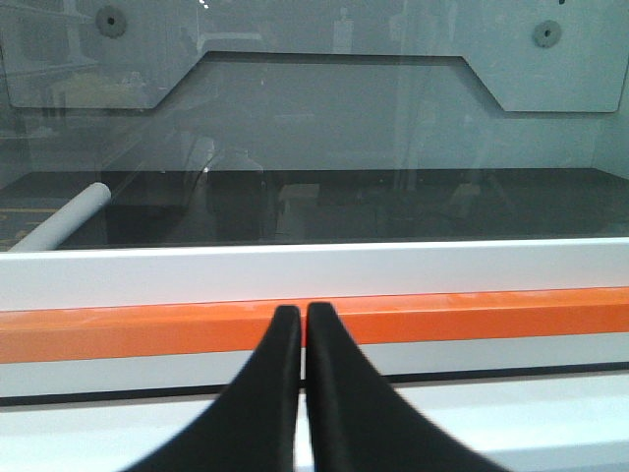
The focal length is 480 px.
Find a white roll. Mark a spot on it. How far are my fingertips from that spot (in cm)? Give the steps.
Where the fingertips would meet: pixel (304, 334), depth ≈ 12.0 cm
White roll: pixel (51, 233), depth ≈ 57.2 cm
Ahead = object depth - fingertip depth = 57.2 - 12.0 = 45.2 cm
Right of the fingertips ≈ -29.6 cm
Down from the fingertips ≈ -0.7 cm
Total distance = √(ahead² + right² + down²) = √(45.2² + (-29.6)² + (-0.7)²) = 54.0 cm
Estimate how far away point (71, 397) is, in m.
0.327
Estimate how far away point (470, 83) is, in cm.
100.5
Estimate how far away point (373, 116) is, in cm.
101.1
